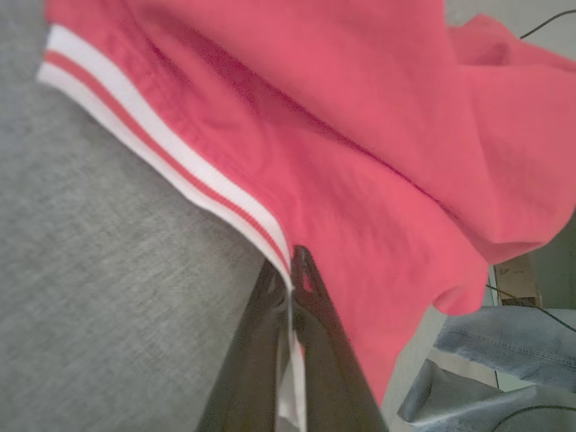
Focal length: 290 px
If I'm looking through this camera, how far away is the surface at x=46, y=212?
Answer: It's 7.0 cm away.
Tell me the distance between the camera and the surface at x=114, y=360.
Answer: The surface at x=114, y=360 sits about 7.9 cm away.
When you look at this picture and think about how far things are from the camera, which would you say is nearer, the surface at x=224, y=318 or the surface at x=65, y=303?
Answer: The surface at x=65, y=303, it seems.
